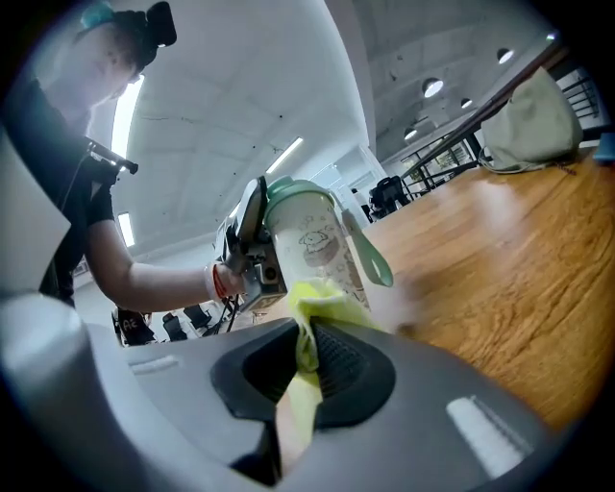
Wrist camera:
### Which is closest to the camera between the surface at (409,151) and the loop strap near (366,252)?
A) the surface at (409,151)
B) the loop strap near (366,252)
B

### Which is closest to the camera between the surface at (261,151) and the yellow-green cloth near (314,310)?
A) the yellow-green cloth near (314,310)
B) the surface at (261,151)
A

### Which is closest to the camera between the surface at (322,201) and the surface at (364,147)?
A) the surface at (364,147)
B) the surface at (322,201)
B

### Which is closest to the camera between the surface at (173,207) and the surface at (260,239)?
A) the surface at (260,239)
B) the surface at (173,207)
A

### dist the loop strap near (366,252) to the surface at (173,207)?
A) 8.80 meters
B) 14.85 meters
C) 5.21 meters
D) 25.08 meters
C

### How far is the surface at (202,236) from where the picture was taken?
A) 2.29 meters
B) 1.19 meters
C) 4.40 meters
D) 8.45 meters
C

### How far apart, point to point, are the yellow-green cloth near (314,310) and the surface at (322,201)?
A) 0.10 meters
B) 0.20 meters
A

